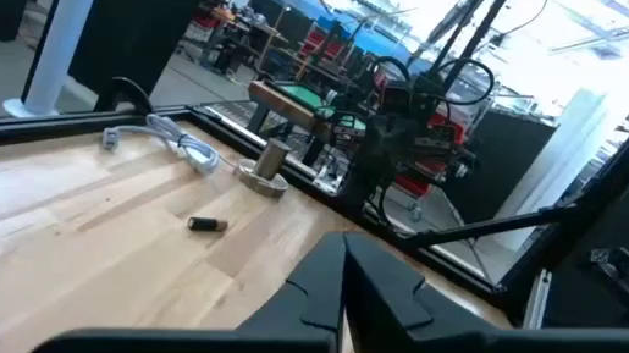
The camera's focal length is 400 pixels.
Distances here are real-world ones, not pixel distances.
Prompt: How distant is the spot at pixel (150, 180) from the spot at pixel (540, 109)?
Response: 507.7 centimeters.

Prompt: Distance of the spot at pixel (376, 171) from the lens?
Response: 74.2 centimeters.

Prompt: Please determine how far apart the spot at pixel (227, 64) and the spot at pixel (161, 307) are.
Response: 529.4 centimeters.

Prompt: distance from the spot at pixel (376, 171) to the spot at pixel (346, 304)?
Response: 66.2 centimeters.

Prompt: how much further back is the spot at pixel (540, 109) compared to the spot at pixel (346, 304)
Response: 453.9 centimeters.

Prompt: Say whether the spot at pixel (227, 64) is located less than 300 centimeters from the camera that shot this. Yes or no?
Response: No.

Prompt: Tell me the distance from the camera to the spot at pixel (161, 307).
Response: 32.3 centimeters.

